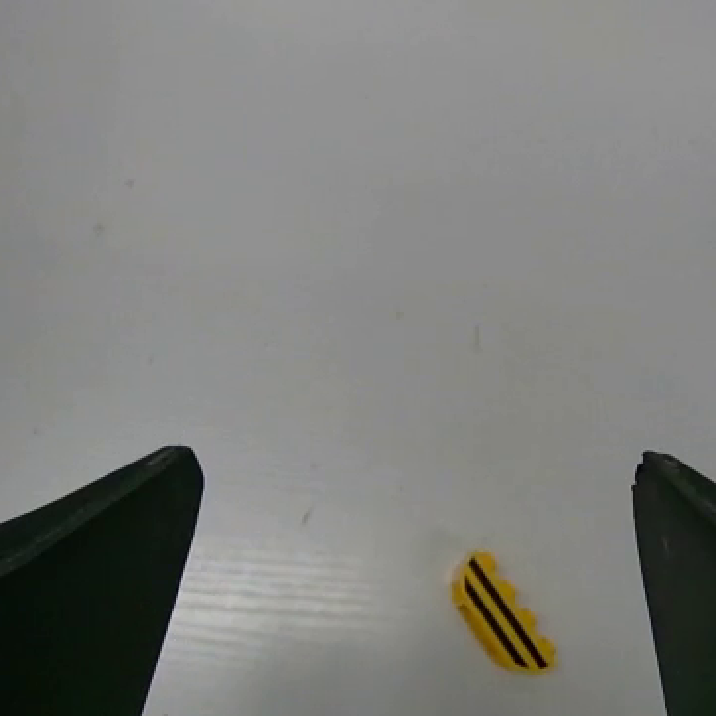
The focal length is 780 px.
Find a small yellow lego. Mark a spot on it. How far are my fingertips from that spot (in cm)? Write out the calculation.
Where the fingertips would meet: at (404, 468), depth: about 14.9 cm
Small yellow lego: at (503, 626), depth: about 35.2 cm
Ahead = object depth - fingertip depth = 35.2 - 14.9 = 20.3 cm
Right of the fingertips: about 3.7 cm
Down from the fingertips: about 9.4 cm
Total distance = sqrt(ahead^2 + right^2 + down^2) = sqrt(20.3^2 + 3.7^2 + 9.4^2) = 22.7 cm
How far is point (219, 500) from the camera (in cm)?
38.1
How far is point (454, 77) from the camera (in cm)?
48.7
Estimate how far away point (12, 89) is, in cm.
44.1
